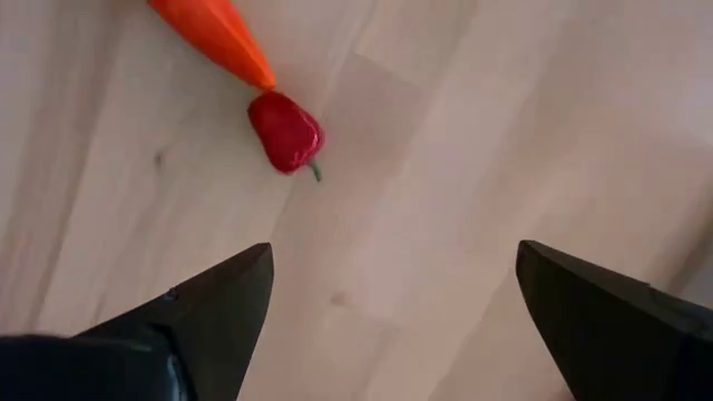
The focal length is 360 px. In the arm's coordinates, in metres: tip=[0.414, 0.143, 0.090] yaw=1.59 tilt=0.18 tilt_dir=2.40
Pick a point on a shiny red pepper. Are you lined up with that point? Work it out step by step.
Shiny red pepper: pixel (287, 128)
Spot straight below the gripper: (354, 197)
Error right in the image ≈ -0.032 m
Error up in the image ≈ 0.038 m
Image right, in the arm's axes = (cos(yaw), sin(yaw)) = (cos(1.59), sin(1.59)) = (-0.019, 1.000)
Image up, in the arm's axes = (-sin(yaw), cos(yaw)) = (-1.000, -0.019)
Move = error right × image right + error up × image up = -0.032 × (-0.019, 1.000) + 0.038 × (-1.000, -0.019) = (-0.037, -0.033) m
New position = tip + move = (0.414, 0.143) + (-0.037, -0.033) = (0.377, 0.110) m
Distance to move = √((-0.037)² + (-0.033)²) = 0.050 m
Lined up (within 0.02 m)? 0.050 ≥ 0.02, so no
